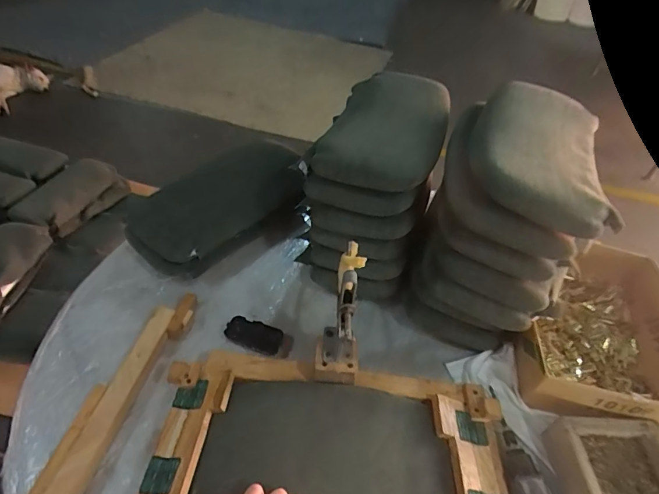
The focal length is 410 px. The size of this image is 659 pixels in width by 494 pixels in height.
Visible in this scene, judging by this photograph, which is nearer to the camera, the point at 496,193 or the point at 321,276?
the point at 496,193

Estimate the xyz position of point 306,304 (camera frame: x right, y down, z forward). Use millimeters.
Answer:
(-50, 124, 893)

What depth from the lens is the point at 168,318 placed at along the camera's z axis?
2.556 ft

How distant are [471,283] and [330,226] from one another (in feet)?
0.895

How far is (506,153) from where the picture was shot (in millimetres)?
647

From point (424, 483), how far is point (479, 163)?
47.6cm

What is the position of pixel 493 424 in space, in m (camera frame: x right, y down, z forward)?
(0.279, 0.302, 0.702)

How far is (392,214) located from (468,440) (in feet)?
1.267

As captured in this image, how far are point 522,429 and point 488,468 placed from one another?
5.30 inches

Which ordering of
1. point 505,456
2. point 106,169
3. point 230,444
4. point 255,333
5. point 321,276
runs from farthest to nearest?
point 106,169 > point 321,276 > point 255,333 > point 505,456 > point 230,444

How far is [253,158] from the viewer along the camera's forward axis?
88.9cm

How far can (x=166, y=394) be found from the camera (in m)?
0.714

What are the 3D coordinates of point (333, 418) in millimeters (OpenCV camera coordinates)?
(6, 261, 627)

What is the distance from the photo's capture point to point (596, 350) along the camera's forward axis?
821 millimetres

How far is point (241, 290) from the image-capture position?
850 mm

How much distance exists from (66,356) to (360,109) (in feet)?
2.428

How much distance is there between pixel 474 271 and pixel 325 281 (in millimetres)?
317

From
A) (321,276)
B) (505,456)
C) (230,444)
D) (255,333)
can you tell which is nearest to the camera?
(230,444)

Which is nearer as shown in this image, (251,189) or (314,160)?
(314,160)

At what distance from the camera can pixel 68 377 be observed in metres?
0.727

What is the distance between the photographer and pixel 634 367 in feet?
2.732

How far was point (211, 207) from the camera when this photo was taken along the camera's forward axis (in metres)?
0.912

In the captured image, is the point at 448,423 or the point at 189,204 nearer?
the point at 448,423
